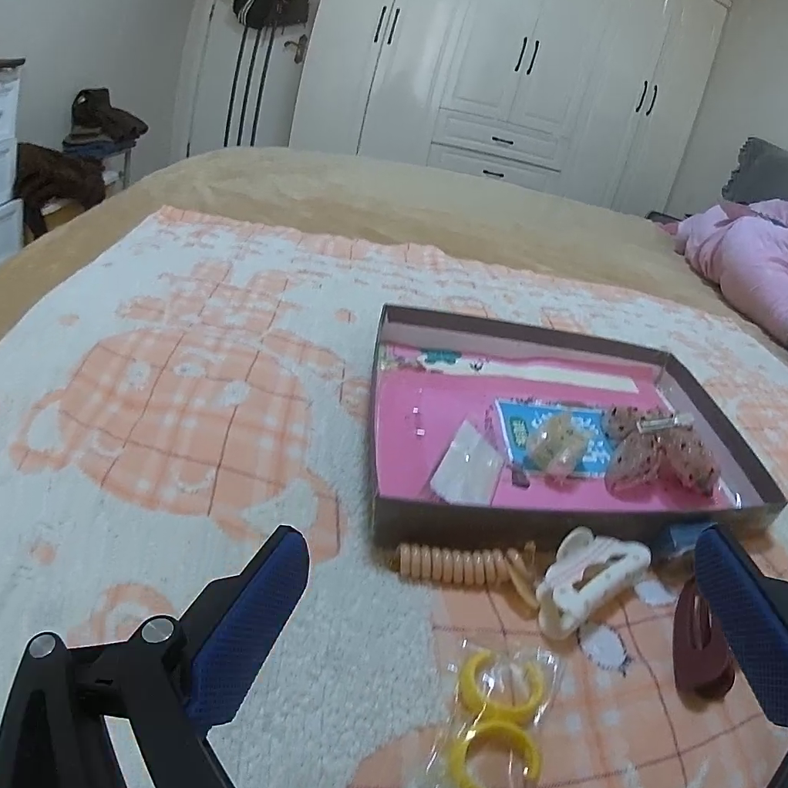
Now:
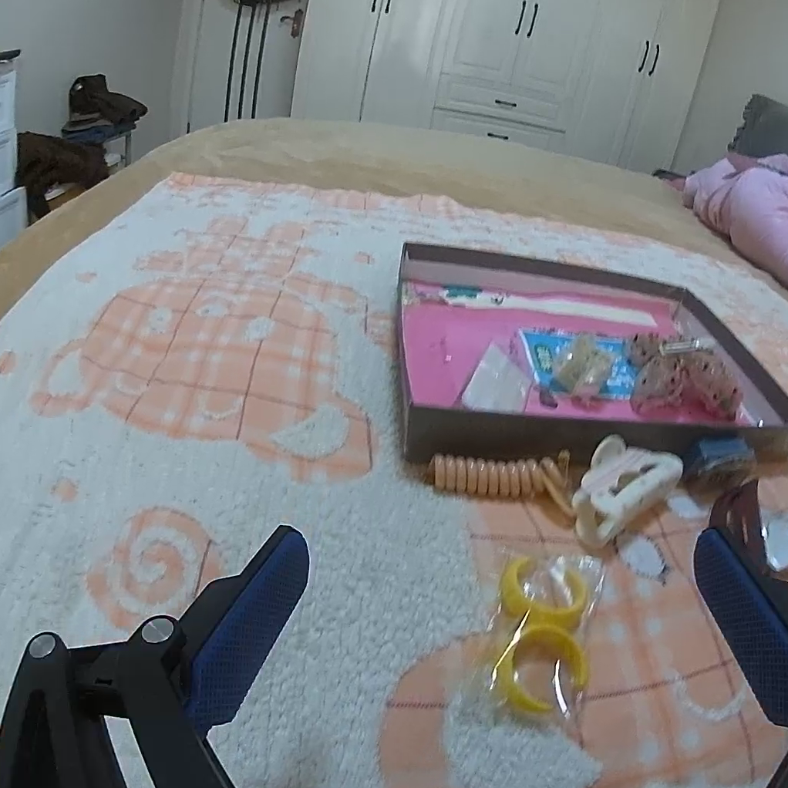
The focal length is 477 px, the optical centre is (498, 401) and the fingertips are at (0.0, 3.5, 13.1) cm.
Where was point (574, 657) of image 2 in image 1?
[527, 750]
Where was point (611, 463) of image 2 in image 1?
[577, 555]
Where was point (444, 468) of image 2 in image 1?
[410, 557]
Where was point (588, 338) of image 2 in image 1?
[566, 412]
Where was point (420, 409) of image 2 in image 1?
[387, 500]
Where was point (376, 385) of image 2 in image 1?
[348, 460]
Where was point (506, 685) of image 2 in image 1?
[458, 778]
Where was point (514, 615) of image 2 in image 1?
[471, 709]
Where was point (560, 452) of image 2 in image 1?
[526, 543]
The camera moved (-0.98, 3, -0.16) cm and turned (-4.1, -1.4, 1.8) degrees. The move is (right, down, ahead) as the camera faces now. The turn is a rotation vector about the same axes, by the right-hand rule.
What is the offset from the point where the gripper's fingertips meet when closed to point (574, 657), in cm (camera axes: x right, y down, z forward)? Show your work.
Same point in image 1: (527, 750)
Lens distortion: too large to triangulate
Estimated depth ≈ 16.7 cm
Right of the camera ≈ 3.0 cm
Down from the camera ≈ 10.1 cm
From the fingertips = (right, down, depth) - fingertips = (3.0, 10.1, 16.7) - (0.0, 3.5, 13.1) = (3.0, 6.6, 3.6) cm
Would closing now pinch that exact spot? no
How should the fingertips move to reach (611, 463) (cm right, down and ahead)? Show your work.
Same point in image 1: (577, 555)
Lens distortion: too large to triangulate
Estimated depth ≈ 24.7 cm
Right of the camera ≈ 6.1 cm
Down from the camera ≈ 3.3 cm
From the fingertips = (right, down, depth) - fingertips = (6.1, 3.3, 24.7) - (0.0, 3.5, 13.1) = (6.1, -0.2, 11.6) cm
Would closing now pinch that exact spot? no
